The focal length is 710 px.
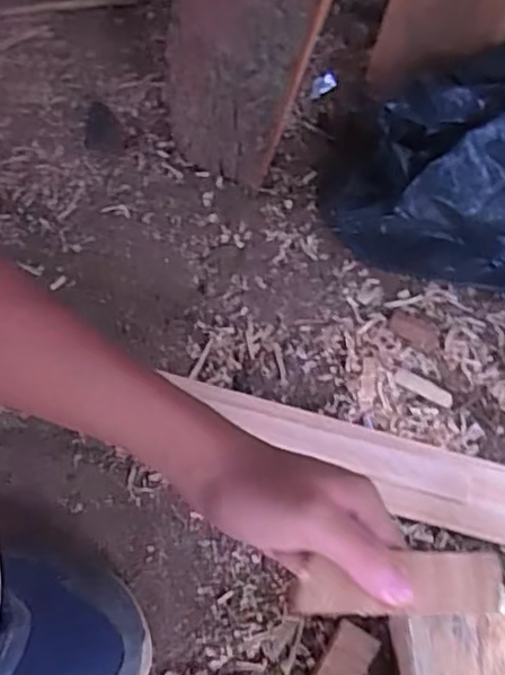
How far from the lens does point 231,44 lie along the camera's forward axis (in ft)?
1.843

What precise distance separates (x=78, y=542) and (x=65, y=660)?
10.2cm

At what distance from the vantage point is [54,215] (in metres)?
0.646

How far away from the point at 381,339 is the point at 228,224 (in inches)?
6.66

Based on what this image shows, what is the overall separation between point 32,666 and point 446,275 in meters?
0.419

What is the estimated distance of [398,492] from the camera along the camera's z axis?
20.17 inches

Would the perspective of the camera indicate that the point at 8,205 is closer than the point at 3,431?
No

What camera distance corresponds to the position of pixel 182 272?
0.605m

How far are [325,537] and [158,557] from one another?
0.760 feet

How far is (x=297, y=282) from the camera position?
0.602 metres

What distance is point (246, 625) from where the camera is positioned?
19.26 inches

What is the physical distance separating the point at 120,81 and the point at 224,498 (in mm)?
524

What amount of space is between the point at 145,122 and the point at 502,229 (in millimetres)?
350

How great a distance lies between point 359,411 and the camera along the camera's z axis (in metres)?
0.554

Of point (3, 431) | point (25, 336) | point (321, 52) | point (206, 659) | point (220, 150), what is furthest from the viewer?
point (321, 52)

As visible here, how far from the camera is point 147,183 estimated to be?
2.153 feet

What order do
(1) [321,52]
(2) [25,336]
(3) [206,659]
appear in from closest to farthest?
(2) [25,336]
(3) [206,659]
(1) [321,52]

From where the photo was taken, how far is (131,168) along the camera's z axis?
66.9 cm

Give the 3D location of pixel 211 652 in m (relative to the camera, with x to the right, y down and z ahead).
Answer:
(-0.029, 0.220, 0.486)

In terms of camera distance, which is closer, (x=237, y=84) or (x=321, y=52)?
(x=237, y=84)

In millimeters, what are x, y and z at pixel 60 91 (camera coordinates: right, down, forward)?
(-186, -237, 717)

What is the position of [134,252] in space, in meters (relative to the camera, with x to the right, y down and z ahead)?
(-0.100, -0.072, 0.618)

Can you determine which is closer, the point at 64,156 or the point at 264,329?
the point at 264,329
